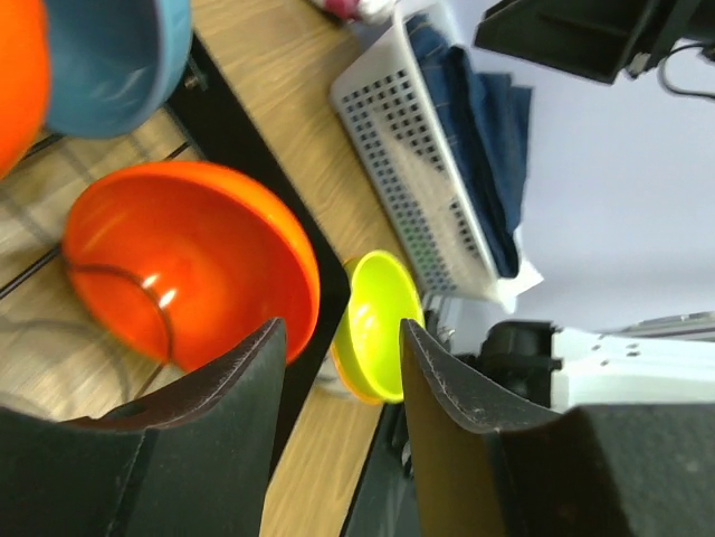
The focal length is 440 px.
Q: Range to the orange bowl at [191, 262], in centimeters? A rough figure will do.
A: 21 centimeters
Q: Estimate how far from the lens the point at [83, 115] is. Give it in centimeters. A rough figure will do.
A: 18 centimeters
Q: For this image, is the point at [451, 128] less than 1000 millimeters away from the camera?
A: Yes
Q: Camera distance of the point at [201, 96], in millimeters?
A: 232 millimeters
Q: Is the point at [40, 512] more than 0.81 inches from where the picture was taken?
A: Yes
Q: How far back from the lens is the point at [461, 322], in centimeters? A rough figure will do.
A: 66 centimeters
